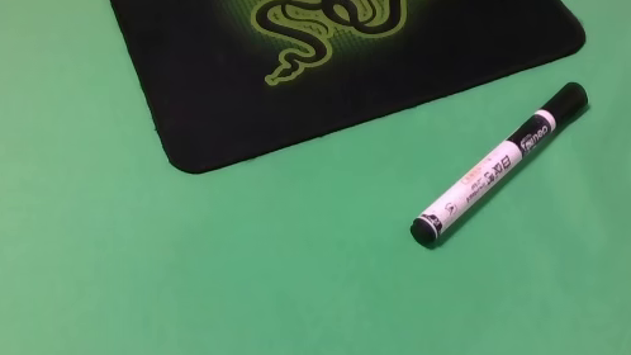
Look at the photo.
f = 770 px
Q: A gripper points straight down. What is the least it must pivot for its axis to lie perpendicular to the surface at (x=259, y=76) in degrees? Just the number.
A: 1
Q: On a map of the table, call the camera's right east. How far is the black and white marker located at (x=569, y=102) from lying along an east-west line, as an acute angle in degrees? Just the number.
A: 45
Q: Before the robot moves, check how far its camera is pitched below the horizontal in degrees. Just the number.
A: 53
